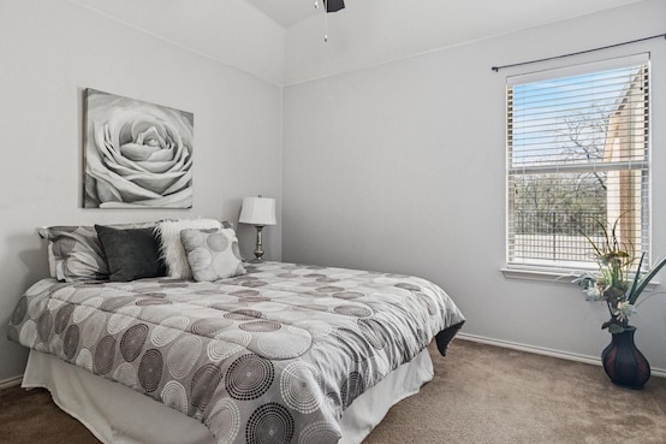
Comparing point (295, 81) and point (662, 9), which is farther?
point (295, 81)

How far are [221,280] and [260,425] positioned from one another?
1552 millimetres

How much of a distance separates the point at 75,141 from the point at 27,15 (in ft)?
2.63

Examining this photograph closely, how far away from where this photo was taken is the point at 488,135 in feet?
10.5

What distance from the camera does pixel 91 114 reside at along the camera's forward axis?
2790 mm

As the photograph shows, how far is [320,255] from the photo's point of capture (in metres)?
4.19

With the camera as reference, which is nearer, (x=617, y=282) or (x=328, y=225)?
(x=617, y=282)

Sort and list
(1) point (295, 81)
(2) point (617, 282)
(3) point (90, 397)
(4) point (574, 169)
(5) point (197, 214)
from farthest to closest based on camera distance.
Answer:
(1) point (295, 81), (5) point (197, 214), (4) point (574, 169), (2) point (617, 282), (3) point (90, 397)

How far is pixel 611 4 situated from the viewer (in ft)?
8.75

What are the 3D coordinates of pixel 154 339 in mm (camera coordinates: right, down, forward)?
(-738, 487, 1649)

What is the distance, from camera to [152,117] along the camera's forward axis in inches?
124

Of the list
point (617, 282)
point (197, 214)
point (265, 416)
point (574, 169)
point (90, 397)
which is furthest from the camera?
point (197, 214)

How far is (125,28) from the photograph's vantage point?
117 inches

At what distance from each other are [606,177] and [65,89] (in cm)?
386

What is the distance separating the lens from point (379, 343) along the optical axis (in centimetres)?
177

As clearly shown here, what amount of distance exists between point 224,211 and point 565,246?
2993 mm

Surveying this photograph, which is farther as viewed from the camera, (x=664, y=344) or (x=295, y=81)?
(x=295, y=81)

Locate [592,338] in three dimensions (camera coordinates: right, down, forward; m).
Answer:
(1.90, 0.86, 2.82)

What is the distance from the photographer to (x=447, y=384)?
245 centimetres

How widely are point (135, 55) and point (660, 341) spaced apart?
4313 mm

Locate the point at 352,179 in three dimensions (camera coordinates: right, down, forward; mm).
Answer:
(206, -432, 3959)

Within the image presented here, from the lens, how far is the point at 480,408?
215 centimetres

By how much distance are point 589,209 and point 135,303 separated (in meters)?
3.07
